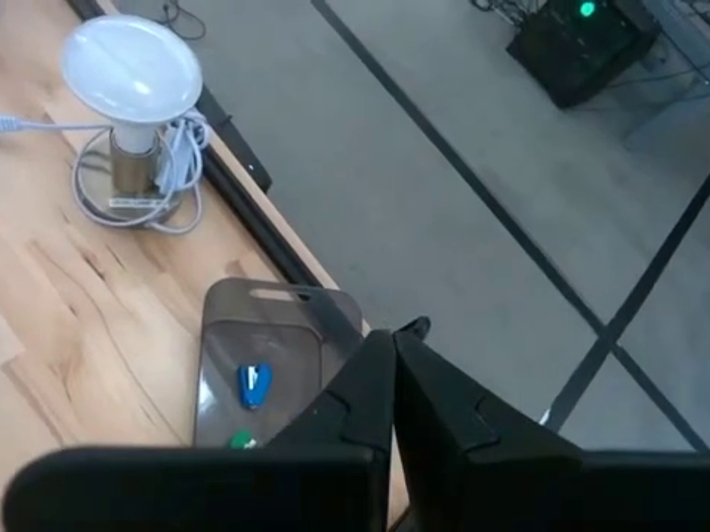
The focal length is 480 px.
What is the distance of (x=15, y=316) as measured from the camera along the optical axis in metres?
0.391

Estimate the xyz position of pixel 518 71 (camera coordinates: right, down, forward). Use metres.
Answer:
(0.867, -1.031, 2.570)

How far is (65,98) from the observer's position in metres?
0.492

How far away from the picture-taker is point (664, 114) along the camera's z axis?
266.4 cm

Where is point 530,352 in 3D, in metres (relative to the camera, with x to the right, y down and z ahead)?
(0.633, 0.314, 1.750)

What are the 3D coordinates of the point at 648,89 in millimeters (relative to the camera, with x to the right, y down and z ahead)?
(1753, -1054, 2894)

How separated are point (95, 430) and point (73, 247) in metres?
0.166

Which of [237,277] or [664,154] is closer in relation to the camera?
[237,277]

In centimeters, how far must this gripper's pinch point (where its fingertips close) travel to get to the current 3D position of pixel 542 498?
6.8

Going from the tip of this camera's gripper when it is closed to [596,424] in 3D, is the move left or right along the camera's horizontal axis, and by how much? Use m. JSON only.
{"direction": "right", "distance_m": 0.851}

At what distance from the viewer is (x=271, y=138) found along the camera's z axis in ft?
5.625

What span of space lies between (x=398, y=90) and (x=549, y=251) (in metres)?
0.942

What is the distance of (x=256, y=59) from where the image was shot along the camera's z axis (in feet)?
6.062

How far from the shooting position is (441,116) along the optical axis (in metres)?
2.151

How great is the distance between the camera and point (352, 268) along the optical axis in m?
1.612

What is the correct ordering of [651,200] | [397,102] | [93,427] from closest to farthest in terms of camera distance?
[93,427] < [397,102] < [651,200]

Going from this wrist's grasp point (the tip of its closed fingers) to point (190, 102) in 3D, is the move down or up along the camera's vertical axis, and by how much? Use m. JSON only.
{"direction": "up", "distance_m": 0.139}

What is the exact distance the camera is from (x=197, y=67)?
364 millimetres

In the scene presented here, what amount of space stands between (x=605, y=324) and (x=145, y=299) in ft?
6.434

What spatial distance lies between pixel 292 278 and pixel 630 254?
2.210 metres

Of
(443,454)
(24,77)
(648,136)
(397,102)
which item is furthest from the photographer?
(648,136)

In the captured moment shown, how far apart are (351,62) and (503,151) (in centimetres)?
78.9

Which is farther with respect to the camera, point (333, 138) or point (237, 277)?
point (333, 138)

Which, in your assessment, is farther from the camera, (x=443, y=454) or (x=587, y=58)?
(x=587, y=58)

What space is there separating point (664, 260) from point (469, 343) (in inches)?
52.65

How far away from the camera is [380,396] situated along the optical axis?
7.3 centimetres

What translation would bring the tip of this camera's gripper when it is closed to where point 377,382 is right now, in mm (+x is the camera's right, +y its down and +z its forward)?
(-5, 0, -30)
